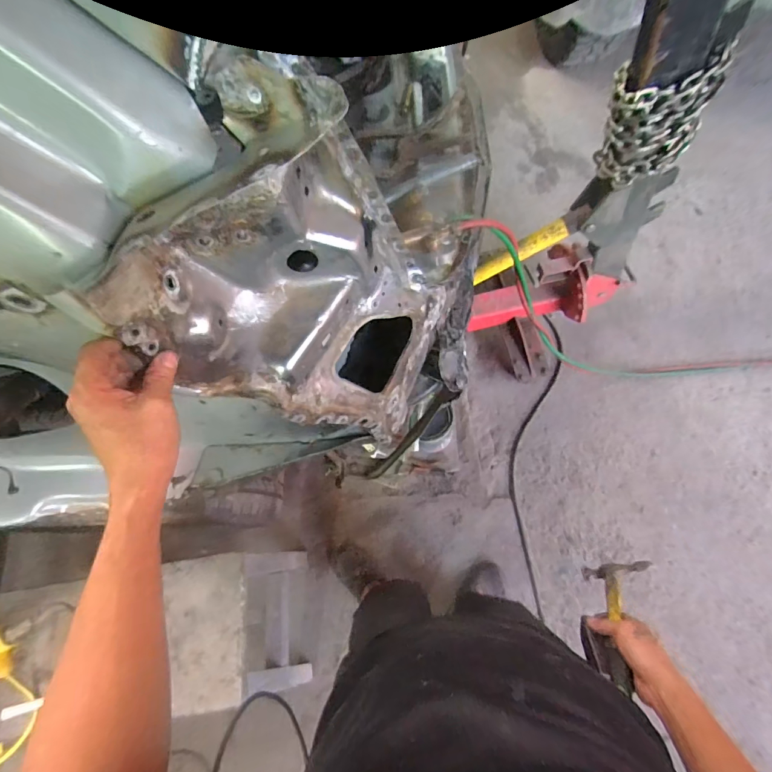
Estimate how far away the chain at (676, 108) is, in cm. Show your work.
Opposite edges: (597, 176), (737, 39)
Physical size across the view: about 42.9 cm
Apparent size = sqrt((737 - 597)^2 + (176 - 39)^2) = 196 px
Focal length: about 400 px
Depth = focal length * physical size / apparent size = 400 * 42.9 / 196 = 87.6 cm
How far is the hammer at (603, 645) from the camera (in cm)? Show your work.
Opposite edges: (643, 561), (625, 695)
Physical size across the view: about 19.9 cm
Apparent size = sqrt((643 - 625)^2 + (695 - 561)^2) = 135 px
Depth = focal length * physical size / apparent size = 400 * 19.9 / 135 = 59.0 cm
